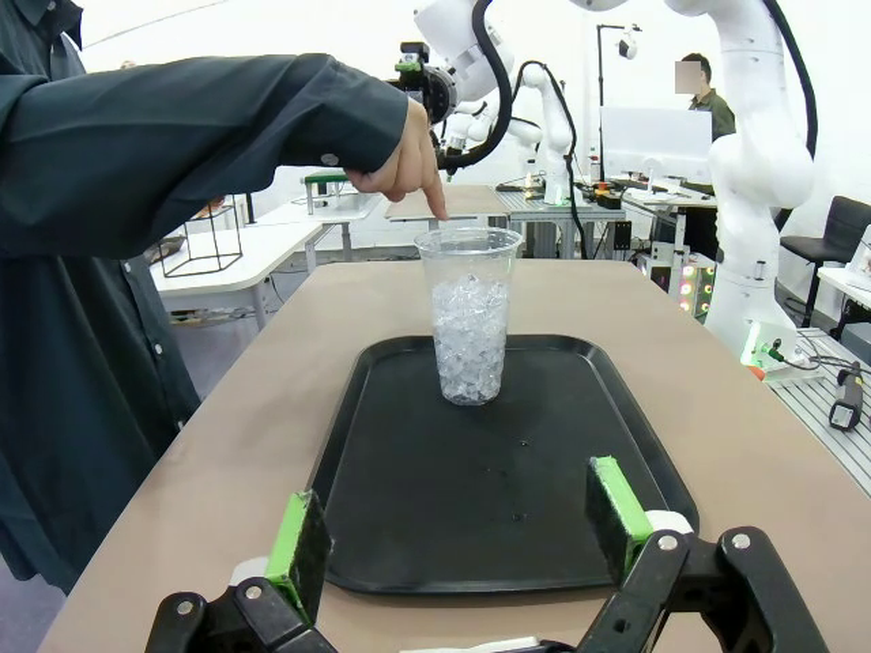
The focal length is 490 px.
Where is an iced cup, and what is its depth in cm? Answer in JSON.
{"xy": [470, 328], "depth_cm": 40.3}
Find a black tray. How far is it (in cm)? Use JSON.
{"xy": [545, 450], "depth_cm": 37.8}
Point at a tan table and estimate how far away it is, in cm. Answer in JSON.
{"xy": [762, 450], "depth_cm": 35.4}
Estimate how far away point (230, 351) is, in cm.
265.3
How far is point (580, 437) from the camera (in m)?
0.391
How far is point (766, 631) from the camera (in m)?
0.063
